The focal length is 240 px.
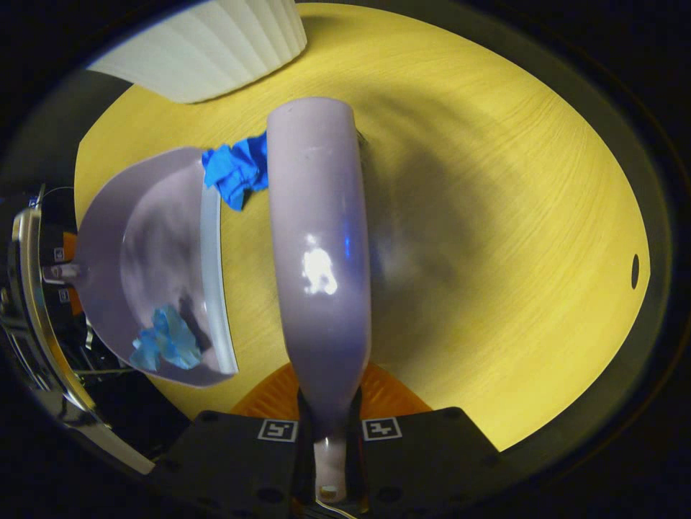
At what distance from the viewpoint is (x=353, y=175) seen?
77mm

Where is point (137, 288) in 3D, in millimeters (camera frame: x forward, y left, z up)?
(176, 230, -36)

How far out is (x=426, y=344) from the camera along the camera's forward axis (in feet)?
0.467

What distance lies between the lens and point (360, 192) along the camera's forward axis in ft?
0.261

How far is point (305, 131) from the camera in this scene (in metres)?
0.070

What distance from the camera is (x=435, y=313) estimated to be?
138 mm

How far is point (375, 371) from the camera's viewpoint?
0.349 ft

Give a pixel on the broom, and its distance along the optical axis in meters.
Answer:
(319, 238), 0.073 meters

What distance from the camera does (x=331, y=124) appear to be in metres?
0.071

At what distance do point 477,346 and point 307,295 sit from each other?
14.0cm

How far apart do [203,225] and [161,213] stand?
0.060 m

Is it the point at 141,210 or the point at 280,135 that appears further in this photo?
the point at 141,210

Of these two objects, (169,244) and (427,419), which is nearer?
(427,419)

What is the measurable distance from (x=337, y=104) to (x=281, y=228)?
61 millimetres

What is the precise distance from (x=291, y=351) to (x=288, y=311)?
2.1cm

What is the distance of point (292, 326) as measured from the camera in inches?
3.14

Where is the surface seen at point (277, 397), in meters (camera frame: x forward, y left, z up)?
(0.081, 0.028, -0.069)

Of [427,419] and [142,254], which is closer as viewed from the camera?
[427,419]
